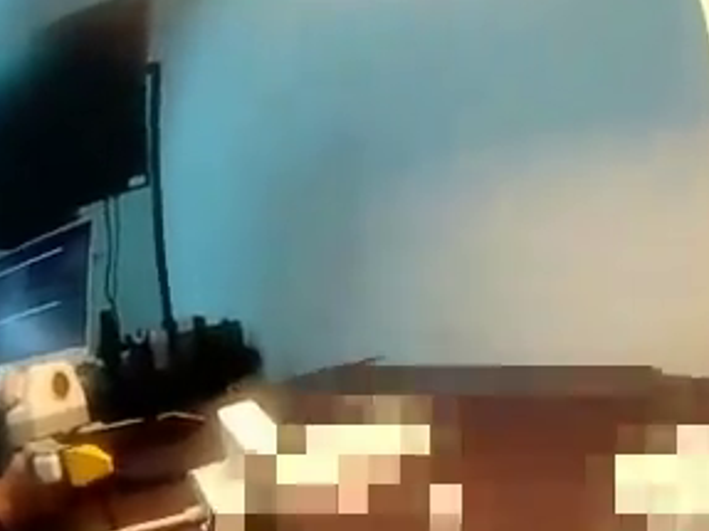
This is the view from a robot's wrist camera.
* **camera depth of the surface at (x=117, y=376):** 1.484m
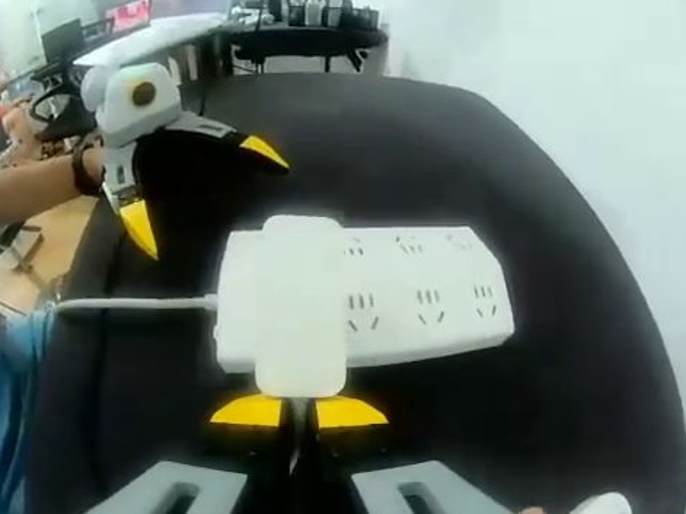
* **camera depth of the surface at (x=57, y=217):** 1.164m
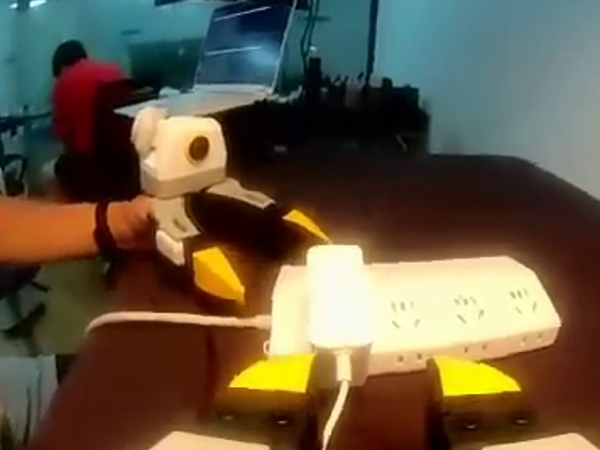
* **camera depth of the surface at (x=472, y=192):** 0.514m
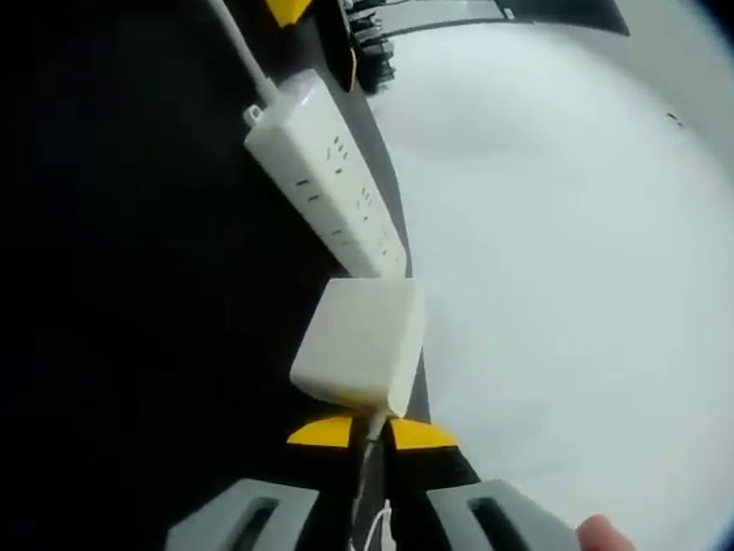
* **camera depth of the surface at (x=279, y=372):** 0.114m
